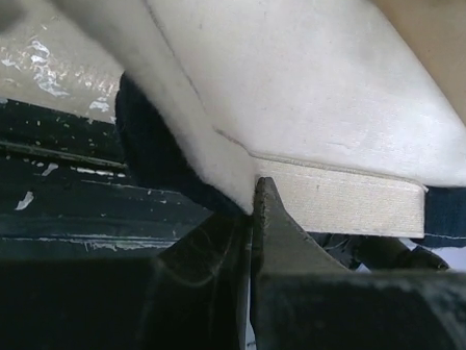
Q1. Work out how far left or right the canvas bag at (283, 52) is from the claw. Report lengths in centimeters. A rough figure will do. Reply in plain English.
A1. From here, 1 cm right.

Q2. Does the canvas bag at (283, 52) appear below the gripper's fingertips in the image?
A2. No.

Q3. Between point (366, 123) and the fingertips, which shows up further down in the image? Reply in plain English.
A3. The fingertips are further down in the image.

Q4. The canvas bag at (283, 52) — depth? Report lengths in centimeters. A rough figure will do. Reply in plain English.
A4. 18 cm, roughly.

